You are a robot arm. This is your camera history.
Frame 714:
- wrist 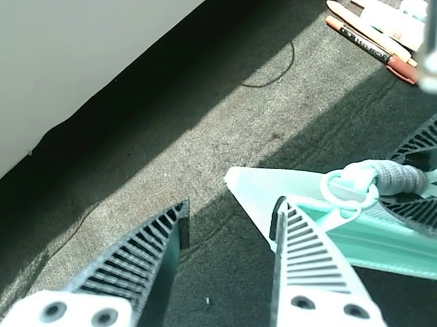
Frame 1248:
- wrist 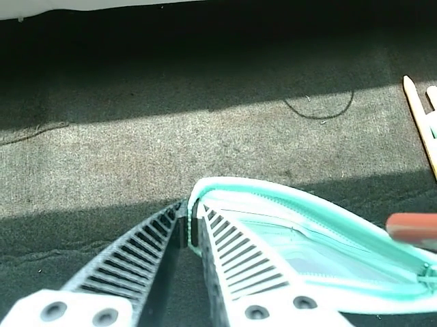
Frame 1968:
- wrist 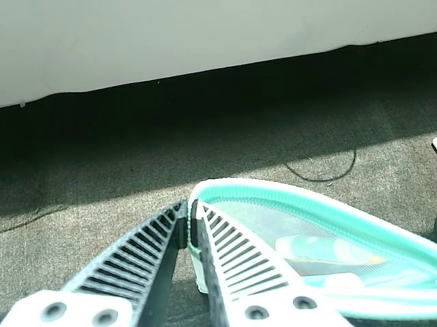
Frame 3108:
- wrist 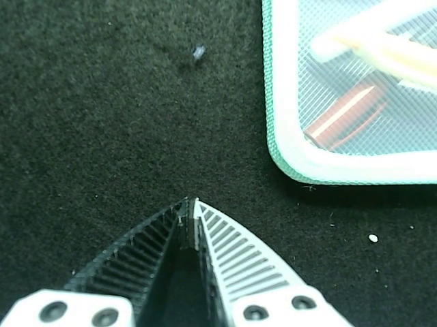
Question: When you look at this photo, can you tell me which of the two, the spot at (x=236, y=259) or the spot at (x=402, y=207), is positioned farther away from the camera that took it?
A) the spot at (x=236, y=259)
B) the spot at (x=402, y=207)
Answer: B

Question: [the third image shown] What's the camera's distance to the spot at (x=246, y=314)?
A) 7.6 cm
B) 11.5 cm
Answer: A

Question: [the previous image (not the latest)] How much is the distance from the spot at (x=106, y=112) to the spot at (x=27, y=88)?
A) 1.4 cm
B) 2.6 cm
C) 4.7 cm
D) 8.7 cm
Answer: D

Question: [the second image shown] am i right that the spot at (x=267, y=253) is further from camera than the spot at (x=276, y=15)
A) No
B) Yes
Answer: A

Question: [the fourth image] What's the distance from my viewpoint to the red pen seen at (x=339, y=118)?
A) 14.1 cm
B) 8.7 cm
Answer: A

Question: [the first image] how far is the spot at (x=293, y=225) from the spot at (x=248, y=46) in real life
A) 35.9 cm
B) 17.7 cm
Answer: A

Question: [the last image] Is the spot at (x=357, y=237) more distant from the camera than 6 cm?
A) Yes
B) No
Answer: A

